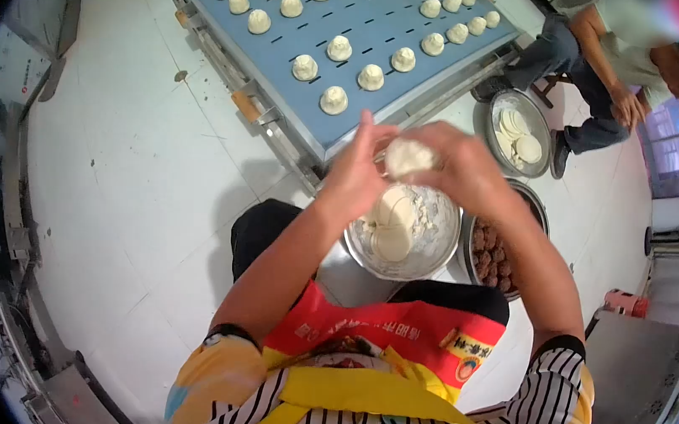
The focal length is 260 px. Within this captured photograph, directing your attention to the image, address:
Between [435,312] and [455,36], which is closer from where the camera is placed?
[435,312]

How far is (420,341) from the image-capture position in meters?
0.480

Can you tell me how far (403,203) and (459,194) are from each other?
57.4cm

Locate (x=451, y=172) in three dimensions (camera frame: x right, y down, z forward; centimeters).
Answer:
(11.3, -4.0, 24.0)

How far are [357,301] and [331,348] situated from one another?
39.9 cm

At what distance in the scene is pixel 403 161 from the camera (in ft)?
0.938

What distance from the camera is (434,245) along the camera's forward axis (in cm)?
82.0

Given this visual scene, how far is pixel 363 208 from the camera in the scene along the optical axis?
316 millimetres

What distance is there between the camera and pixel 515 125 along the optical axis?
2.882ft

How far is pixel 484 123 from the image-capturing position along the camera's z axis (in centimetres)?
87.7

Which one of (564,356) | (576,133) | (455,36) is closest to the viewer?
(564,356)

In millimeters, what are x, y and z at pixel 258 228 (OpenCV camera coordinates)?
(-205, 42, 628)

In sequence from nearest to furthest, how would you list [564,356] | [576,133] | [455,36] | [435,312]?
[564,356]
[435,312]
[455,36]
[576,133]

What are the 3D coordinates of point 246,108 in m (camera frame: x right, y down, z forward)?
(-0.231, -0.255, 0.572)

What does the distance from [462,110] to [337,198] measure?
0.884 m

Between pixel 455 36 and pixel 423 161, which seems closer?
pixel 423 161

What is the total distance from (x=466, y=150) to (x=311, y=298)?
13.54 inches

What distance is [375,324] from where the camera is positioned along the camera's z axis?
1.761 feet

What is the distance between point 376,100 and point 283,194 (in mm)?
449

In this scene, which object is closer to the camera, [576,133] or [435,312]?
[435,312]

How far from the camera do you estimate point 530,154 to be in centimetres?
87.1

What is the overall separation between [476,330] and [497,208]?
343mm

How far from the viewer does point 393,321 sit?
54.8cm
